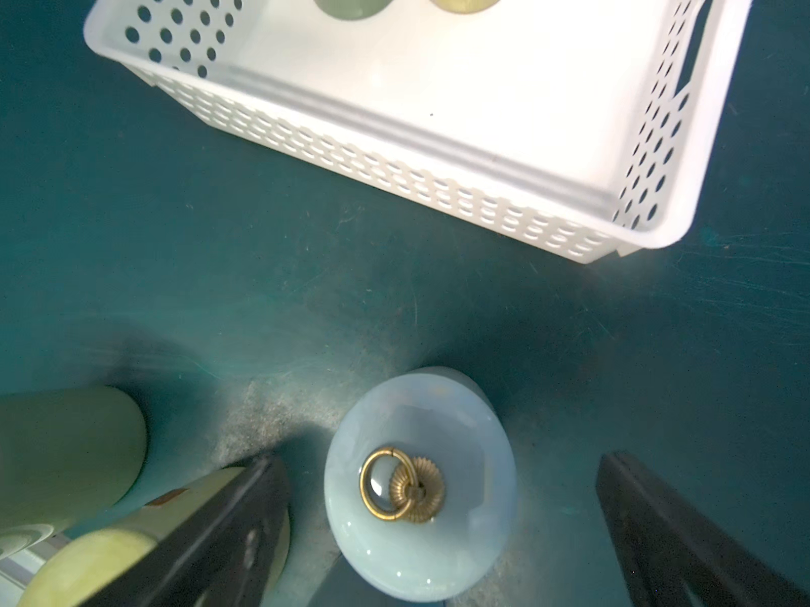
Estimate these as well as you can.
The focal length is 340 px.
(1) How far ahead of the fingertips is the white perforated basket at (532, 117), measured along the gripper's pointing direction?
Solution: 22.4 centimeters
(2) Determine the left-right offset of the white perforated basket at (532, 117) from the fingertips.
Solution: 7.1 centimeters right
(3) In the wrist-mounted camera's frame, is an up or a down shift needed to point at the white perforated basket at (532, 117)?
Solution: Up
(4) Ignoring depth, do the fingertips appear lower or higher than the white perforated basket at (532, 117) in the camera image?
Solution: Lower
